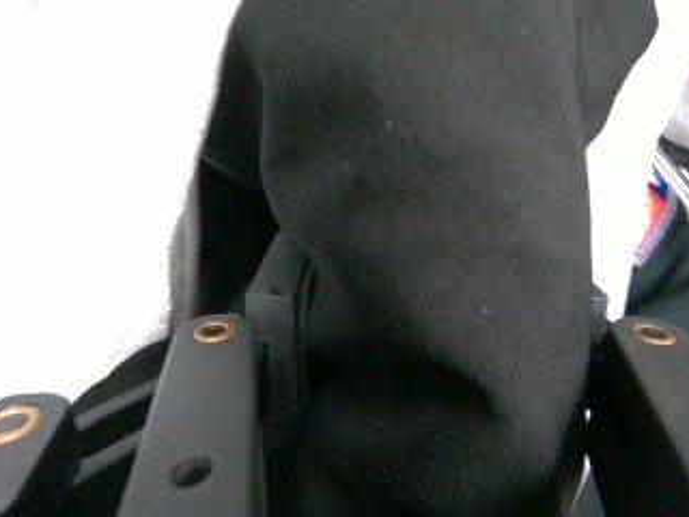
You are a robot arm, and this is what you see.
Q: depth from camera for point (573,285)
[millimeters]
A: 65 millimeters
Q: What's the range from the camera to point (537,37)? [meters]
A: 0.063 meters
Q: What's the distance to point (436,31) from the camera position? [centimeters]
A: 6.0 centimeters
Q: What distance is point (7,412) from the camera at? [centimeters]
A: 6.3 centimeters
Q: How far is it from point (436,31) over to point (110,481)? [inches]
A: 2.9 inches
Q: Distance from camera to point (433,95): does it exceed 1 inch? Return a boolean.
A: true
